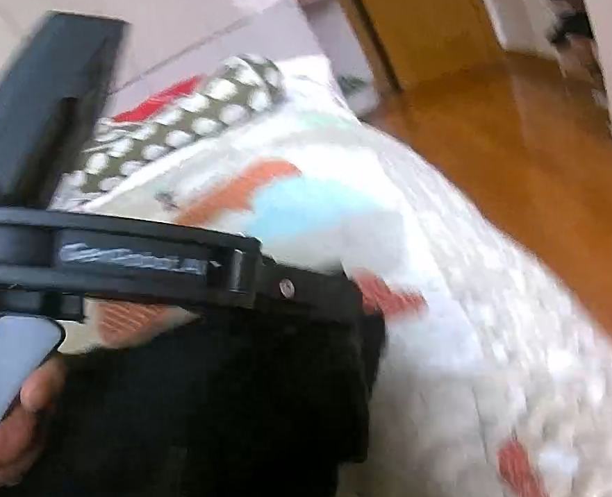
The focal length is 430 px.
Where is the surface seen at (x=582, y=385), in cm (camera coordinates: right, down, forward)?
(11.6, 4.6, 14.3)

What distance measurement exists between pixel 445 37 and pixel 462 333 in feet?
9.648

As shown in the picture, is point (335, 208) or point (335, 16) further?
point (335, 16)

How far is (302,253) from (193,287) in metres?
0.149

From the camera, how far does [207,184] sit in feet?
1.410

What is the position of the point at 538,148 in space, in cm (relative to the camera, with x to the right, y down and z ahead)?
(91.5, -43.4, 147.3)

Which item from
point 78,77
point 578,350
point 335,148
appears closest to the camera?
point 78,77

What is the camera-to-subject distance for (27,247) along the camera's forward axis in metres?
0.098

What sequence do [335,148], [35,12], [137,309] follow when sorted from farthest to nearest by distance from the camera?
[35,12] > [335,148] > [137,309]

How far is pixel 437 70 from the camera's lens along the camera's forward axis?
8.588 ft

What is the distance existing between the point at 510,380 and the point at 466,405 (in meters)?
0.025

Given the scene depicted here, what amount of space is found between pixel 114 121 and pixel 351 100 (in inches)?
70.48

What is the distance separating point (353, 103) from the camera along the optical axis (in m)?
2.524

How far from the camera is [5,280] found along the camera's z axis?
0.094m

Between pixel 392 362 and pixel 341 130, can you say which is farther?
pixel 341 130

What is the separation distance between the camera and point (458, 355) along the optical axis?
0.170 m

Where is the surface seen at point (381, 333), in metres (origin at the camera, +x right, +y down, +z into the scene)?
(0.034, 0.036, 0.184)

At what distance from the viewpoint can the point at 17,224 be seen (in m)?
0.097

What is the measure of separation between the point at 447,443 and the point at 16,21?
103.89 inches

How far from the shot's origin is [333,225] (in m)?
0.280

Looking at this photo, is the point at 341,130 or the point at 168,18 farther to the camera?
the point at 168,18

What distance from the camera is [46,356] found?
4.74 inches
